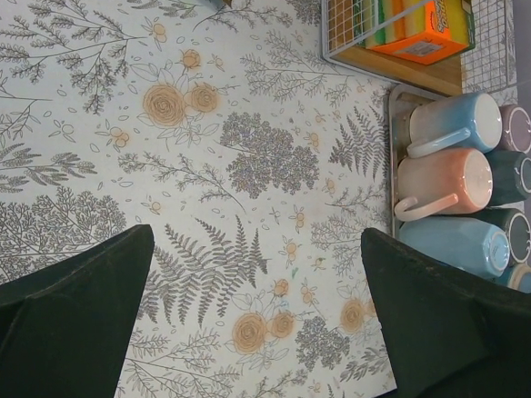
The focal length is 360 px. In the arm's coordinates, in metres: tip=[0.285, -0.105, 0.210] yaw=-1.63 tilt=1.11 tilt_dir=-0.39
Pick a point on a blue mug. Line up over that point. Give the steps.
Blue mug: pixel (471, 244)
Where the gripper would land: (135, 235)
Error right in the picture ≈ 0.353 m
Error up in the picture ≈ -0.008 m
Picture right, in the arm's axes = (cos(yaw), sin(yaw)) = (cos(-1.63), sin(-1.63)) = (-0.059, -0.998)
Picture up, in the arm's axes = (-sin(yaw), cos(yaw)) = (0.998, -0.059)
Move = error right × picture right + error up × picture up = 0.353 × (-0.059, -0.998) + (-0.008) × (0.998, -0.059) = (-0.029, -0.352) m
Goal = tip + move = (0.285, -0.105) + (-0.029, -0.352) = (0.256, -0.457) m
Distance to move = √((-0.029)² + (-0.352)²) = 0.353 m
Lined up before moving (within 0.02 m)? 0.353 ≥ 0.02, so no
